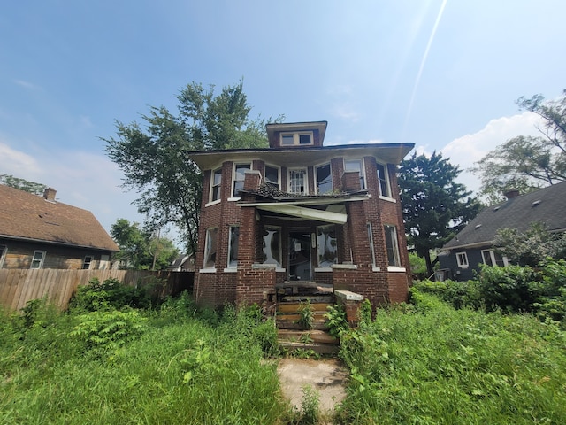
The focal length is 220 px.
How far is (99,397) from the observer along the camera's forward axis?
2.77 meters

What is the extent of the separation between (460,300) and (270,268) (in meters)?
7.83

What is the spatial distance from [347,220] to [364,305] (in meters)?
2.38

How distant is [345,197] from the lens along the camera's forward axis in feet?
20.9

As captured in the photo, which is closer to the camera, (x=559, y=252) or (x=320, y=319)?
(x=320, y=319)

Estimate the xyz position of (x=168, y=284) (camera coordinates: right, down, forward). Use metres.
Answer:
(-5.82, 3.66, 11.09)

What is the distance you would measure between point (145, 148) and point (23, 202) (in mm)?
10384

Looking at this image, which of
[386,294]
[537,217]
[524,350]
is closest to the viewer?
[524,350]

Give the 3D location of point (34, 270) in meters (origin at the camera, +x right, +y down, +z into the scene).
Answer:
(-7.36, 1.71, 6.45)

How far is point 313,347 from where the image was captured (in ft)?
15.3

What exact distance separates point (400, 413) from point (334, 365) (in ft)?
6.63

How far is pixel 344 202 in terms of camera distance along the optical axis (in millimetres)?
6488

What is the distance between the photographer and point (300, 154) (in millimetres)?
10305

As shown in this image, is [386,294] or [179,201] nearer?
[386,294]

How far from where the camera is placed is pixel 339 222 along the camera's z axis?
6531 millimetres

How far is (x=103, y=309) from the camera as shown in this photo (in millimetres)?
7148

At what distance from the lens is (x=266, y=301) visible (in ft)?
18.4

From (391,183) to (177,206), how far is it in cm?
1379

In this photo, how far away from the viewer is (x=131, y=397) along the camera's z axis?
2.76 meters

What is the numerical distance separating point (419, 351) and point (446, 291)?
296 inches

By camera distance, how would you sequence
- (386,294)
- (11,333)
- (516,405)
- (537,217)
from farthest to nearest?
(537,217), (386,294), (11,333), (516,405)

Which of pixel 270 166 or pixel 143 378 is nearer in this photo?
pixel 143 378

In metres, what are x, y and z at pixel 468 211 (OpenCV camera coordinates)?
(19.81, -0.14, 23.33)
